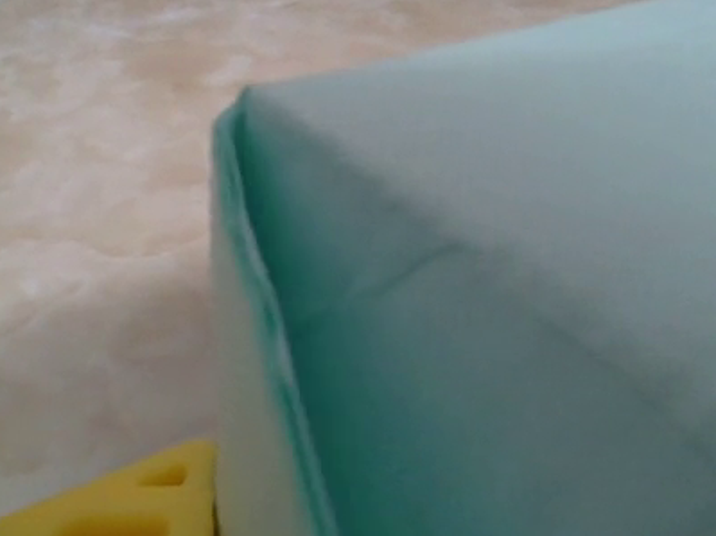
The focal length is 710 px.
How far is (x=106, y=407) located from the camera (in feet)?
0.522

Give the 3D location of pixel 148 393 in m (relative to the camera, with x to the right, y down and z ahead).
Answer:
(-0.049, 0.029, 0.163)

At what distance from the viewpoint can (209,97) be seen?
10.01 inches

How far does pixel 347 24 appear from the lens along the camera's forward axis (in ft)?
0.991

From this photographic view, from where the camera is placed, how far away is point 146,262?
0.193m

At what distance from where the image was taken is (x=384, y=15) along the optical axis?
1.016 feet

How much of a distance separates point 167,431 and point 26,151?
0.403 feet

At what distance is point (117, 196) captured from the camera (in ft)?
0.693

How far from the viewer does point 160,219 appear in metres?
0.205

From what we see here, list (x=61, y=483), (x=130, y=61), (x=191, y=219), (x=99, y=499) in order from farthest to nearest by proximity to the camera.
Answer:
(x=130, y=61) → (x=191, y=219) → (x=61, y=483) → (x=99, y=499)

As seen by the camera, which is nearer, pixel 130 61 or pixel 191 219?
pixel 191 219

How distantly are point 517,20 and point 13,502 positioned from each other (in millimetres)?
272

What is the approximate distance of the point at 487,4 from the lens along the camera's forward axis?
32.2cm

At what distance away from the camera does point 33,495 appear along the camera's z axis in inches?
5.63

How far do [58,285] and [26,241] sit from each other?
0.88 inches

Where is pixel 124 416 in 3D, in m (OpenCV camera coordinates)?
(-0.053, 0.034, 0.158)

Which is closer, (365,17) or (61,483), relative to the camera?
(61,483)

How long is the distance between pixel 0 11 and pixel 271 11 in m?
0.123

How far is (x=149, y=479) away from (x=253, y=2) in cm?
27.7

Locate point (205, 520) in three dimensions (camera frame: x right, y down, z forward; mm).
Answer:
(-15, 25, 70)

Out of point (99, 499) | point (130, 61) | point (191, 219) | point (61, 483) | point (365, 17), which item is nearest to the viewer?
point (99, 499)
